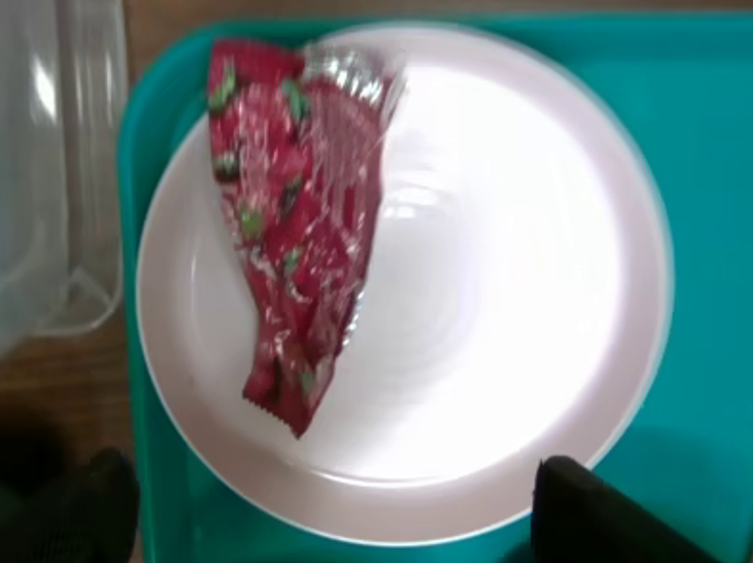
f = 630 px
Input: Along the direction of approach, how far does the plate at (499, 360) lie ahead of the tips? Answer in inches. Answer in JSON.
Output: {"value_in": 5.0}
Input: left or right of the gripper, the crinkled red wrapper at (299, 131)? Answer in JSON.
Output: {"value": "left"}
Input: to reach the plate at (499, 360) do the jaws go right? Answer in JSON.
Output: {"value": true}
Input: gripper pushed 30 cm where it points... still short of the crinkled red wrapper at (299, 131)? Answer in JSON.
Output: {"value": false}
